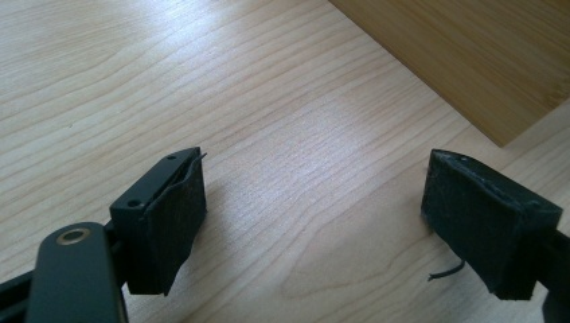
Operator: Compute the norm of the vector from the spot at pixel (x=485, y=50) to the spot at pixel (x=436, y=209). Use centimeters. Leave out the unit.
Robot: 5.9
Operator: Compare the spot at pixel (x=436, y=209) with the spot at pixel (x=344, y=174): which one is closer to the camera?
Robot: spot at pixel (x=436, y=209)
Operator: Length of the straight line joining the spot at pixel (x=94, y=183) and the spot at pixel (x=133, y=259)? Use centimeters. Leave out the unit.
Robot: 6.1
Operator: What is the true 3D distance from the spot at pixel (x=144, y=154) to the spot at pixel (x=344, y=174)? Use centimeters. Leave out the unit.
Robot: 7.7
